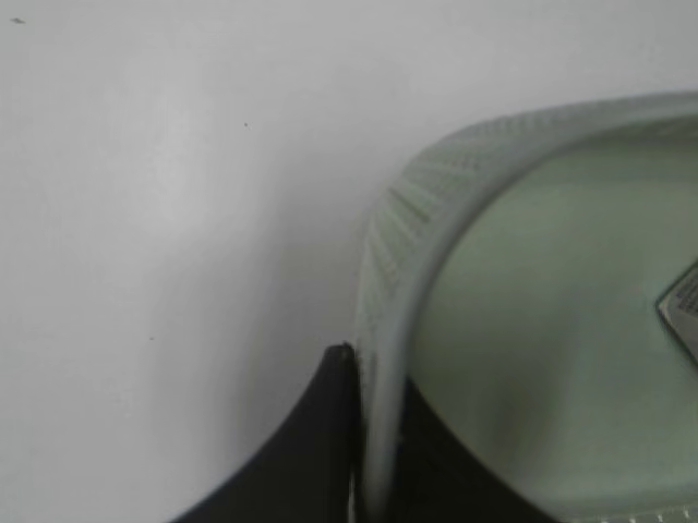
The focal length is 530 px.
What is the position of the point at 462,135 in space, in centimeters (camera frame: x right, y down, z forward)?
(4.8, -4.9, 23.5)

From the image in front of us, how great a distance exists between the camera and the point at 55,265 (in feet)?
0.708

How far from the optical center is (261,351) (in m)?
0.235

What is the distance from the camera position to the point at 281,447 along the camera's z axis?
79 mm

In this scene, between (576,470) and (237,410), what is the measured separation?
0.141m

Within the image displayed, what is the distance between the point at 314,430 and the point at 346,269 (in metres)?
0.155

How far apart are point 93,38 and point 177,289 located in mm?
103

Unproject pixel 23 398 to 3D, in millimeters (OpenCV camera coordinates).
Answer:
(-134, 62, 220)

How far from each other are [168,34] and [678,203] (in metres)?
0.207

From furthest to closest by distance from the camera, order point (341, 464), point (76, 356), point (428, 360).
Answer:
point (76, 356), point (428, 360), point (341, 464)

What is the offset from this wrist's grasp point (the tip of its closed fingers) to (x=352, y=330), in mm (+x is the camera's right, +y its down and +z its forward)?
(-2, 5, 120)

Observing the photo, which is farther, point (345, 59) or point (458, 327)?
point (345, 59)

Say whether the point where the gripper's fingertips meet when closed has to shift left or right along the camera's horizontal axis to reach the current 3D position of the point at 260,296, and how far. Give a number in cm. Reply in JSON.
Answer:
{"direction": "left", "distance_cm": 4.2}

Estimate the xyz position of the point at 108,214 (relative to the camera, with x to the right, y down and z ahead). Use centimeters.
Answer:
(-9.8, -1.3, 21.7)

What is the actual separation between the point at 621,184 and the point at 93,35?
0.678ft

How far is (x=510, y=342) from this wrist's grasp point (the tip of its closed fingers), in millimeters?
95

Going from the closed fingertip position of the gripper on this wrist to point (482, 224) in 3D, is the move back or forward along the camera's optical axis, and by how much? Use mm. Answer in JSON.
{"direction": "forward", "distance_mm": 71}

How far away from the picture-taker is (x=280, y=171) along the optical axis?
22.7cm

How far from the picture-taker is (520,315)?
0.643 ft

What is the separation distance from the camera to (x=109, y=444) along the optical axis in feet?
0.749

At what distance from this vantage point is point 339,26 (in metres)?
0.223

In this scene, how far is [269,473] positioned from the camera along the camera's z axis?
0.072 metres

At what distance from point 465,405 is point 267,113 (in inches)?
5.50

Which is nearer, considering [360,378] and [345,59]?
[360,378]

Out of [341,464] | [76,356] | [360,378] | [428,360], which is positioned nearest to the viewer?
[341,464]

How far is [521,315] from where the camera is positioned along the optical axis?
0.643 ft

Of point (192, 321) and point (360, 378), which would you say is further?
point (192, 321)
